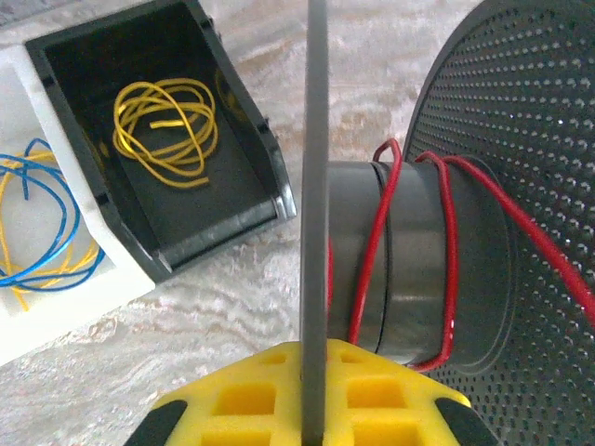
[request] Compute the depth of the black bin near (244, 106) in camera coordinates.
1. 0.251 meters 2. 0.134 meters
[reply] 1
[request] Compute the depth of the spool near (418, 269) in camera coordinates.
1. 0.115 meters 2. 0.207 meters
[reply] 1
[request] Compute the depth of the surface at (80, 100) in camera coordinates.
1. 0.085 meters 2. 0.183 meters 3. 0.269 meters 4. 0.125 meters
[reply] 3
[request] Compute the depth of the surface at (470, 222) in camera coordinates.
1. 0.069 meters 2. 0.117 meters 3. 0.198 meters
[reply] 2
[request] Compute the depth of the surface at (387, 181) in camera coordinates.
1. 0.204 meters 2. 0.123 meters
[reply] 2
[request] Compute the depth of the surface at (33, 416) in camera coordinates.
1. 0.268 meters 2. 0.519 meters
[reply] 1
